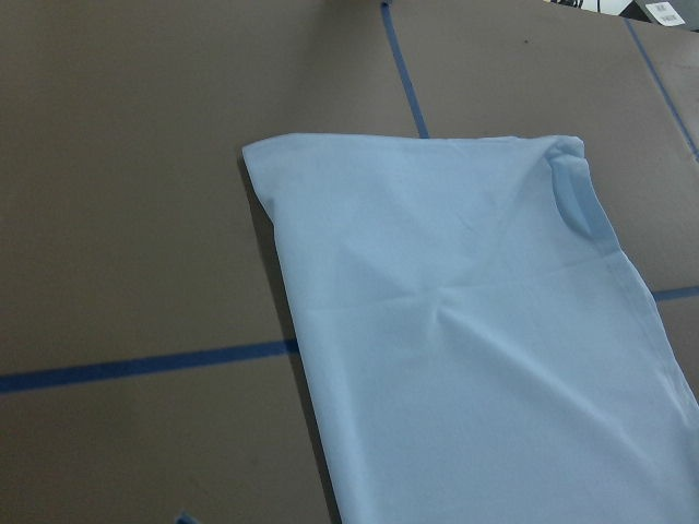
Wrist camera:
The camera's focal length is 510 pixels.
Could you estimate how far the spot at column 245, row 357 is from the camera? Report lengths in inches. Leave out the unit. 12.7
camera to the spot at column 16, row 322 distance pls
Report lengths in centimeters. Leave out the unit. 28.3
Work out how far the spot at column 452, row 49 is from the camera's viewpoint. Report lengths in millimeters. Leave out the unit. 532
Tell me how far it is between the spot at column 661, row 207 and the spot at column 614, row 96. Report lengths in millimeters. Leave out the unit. 154
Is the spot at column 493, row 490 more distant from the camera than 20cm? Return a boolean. true
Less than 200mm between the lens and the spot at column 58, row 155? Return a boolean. false
